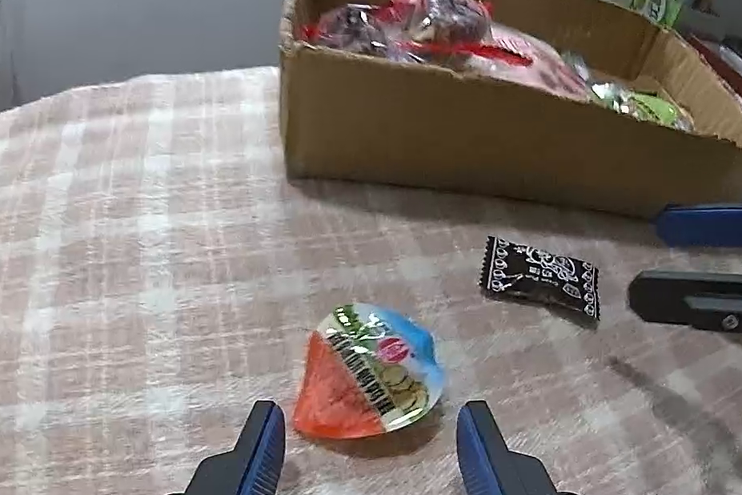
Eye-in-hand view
Query: So in this shot, is the jelly cup right or left of the checked cloth @ (21, 315)?
[A] left [B] right
Result: B
Query: Does the jelly cup stay within the width that fits between gripper fingers opened to 0.03 m?
[A] No [B] Yes
Result: A
